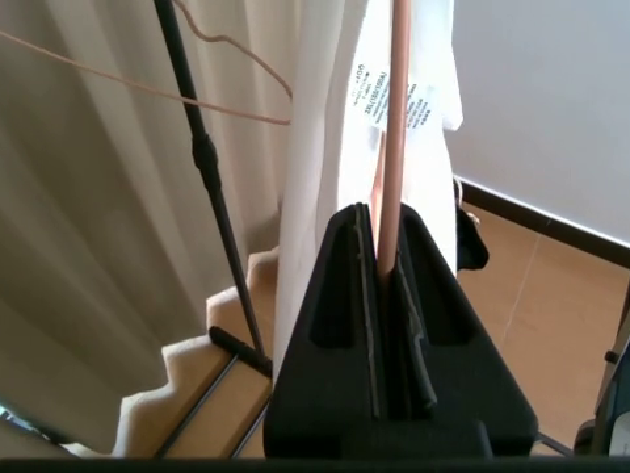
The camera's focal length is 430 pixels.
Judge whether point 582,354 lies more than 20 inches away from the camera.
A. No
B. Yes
B. Yes
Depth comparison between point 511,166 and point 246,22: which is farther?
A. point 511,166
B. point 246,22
A. point 511,166
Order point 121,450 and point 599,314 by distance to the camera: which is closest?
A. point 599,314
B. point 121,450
B. point 121,450
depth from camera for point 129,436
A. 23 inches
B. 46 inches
B. 46 inches
